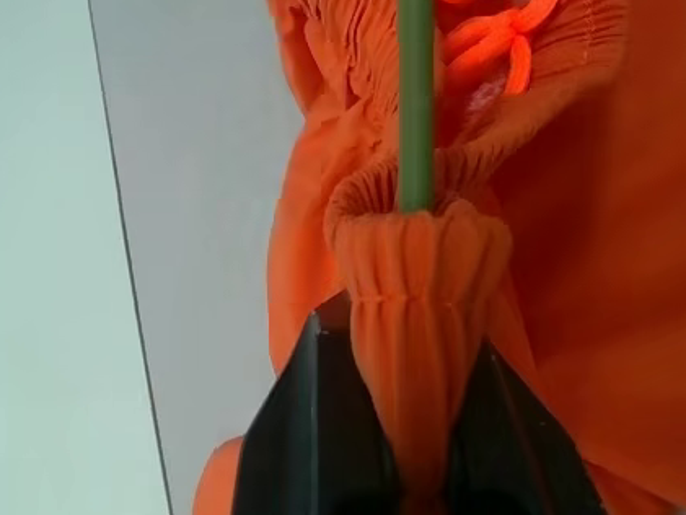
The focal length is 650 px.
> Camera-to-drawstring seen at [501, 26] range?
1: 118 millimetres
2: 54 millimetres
1: 118 millimetres
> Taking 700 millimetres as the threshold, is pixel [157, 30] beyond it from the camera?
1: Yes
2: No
2: No
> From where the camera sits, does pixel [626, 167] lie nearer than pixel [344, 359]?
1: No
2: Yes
1: No
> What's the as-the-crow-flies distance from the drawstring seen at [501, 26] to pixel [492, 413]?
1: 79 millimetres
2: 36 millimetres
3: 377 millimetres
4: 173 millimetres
1: 79 millimetres
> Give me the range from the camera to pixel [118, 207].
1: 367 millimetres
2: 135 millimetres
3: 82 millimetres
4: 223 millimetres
1: 367 millimetres
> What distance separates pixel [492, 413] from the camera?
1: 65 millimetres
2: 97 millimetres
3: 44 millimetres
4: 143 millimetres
1: 65 millimetres
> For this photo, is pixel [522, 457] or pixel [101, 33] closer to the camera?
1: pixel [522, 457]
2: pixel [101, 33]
1: pixel [522, 457]
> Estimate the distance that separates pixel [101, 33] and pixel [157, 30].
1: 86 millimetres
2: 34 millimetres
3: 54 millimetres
3: 54 millimetres
